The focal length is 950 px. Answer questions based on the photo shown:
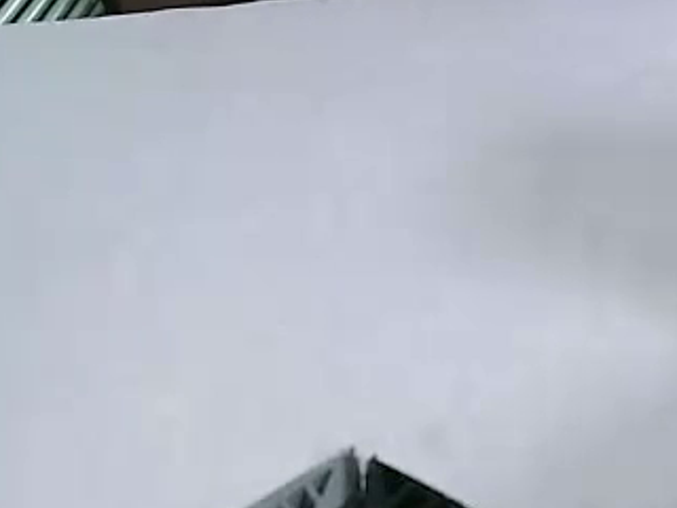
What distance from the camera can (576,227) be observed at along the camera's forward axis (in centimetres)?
32.8

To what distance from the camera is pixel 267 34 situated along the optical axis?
0.472m

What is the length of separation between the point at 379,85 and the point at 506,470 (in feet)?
0.690

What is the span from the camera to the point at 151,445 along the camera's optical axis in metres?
0.292

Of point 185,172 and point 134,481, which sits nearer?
point 134,481

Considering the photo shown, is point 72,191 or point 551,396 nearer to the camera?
point 551,396

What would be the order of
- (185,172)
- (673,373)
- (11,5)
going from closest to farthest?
1. (673,373)
2. (185,172)
3. (11,5)

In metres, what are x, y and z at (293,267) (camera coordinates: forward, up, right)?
(0.341, -0.005, -0.016)

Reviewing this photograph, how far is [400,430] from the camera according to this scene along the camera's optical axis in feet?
0.907

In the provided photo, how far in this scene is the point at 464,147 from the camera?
375 mm

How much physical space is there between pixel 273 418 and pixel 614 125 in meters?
0.178

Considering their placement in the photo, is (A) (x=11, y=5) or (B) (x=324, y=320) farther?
(A) (x=11, y=5)

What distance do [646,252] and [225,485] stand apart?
15.5 centimetres

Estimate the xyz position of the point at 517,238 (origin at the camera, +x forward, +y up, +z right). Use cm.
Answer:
(32.9, 0.6, 6.2)

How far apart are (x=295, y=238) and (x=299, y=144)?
0.196 ft

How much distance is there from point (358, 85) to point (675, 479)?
0.236 m

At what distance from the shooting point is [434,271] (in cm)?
32.5

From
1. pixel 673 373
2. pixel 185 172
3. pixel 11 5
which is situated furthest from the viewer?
pixel 11 5

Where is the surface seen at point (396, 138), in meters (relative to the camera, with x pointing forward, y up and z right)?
(0.387, 0.046, 0.024)

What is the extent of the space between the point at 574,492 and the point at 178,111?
0.863ft

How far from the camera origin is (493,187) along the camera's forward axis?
352 mm

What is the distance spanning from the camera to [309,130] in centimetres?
40.5

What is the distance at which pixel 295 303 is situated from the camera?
327 millimetres
